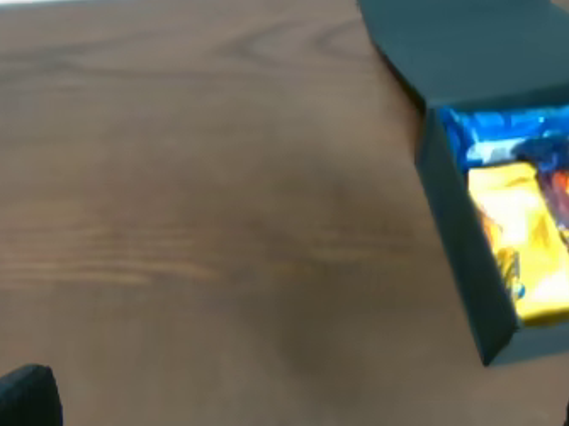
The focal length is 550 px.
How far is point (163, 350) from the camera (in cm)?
40.8
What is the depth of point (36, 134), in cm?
52.0
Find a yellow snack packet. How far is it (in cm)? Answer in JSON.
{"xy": [532, 257], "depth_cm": 35.7}
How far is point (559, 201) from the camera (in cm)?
39.3
